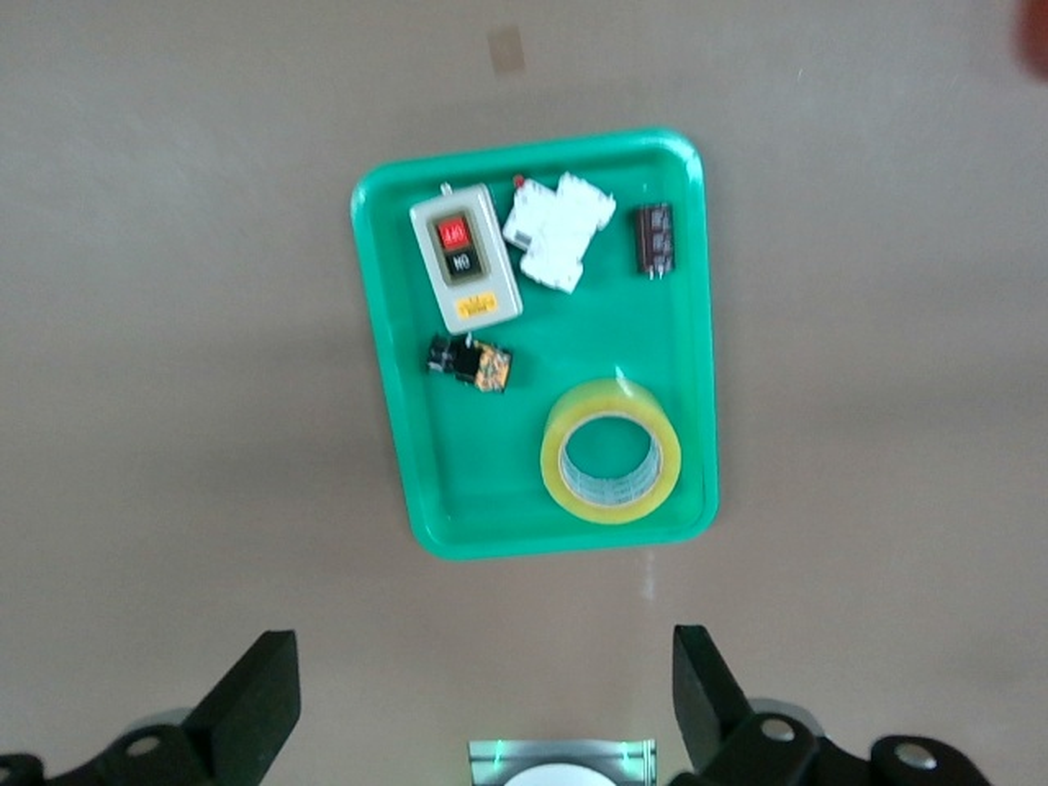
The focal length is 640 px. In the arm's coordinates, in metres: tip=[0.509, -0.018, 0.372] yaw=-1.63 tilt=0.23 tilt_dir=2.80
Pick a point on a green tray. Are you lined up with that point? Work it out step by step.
Green tray: pixel (475, 459)
Going straight down, the gripper lands at: (546, 333)
Error right in the image ~ -0.064 m
Error up in the image ~ -0.111 m
Image right, in the arm's axes = (cos(yaw), sin(yaw)) = (cos(-1.63), sin(-1.63)) = (-0.059, -0.998)
Image up, in the arm's axes = (-sin(yaw), cos(yaw)) = (0.998, -0.059)
Move = error right * image right + error up * image up = -0.064 * (-0.059, -0.998) + (-0.111) * (0.998, -0.059) = (-0.107, 0.070) m
Goal = tip + move = (0.509, -0.018) + (-0.107, 0.070) = (0.402, 0.052) m
Length of the move = sqrt((-0.107)**2 + 0.070**2) = 0.128 m
Lined up (within 0.02 m)? 0.128 >= 0.02, so no
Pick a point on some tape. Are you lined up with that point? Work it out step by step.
Tape: pixel (611, 452)
Going straight down, the gripper lands at: (546, 333)
Error right in the image ~ 0.055 m
Error up in the image ~ -0.106 m
Image right, in the arm's axes = (cos(yaw), sin(yaw)) = (cos(-1.63), sin(-1.63)) = (-0.059, -0.998)
Image up, in the arm's axes = (-sin(yaw), cos(yaw)) = (0.998, -0.059)
Move = error right * image right + error up * image up = 0.055 * (-0.059, -0.998) + (-0.106) * (0.998, -0.059) = (-0.109, -0.049) m
Goal = tip + move = (0.509, -0.018) + (-0.109, -0.049) = (0.400, -0.067) m
Length of the move = sqrt((-0.109)**2 + (-0.049)**2) = 0.120 m
Lined up (within 0.02 m)? 0.120 >= 0.02, so no
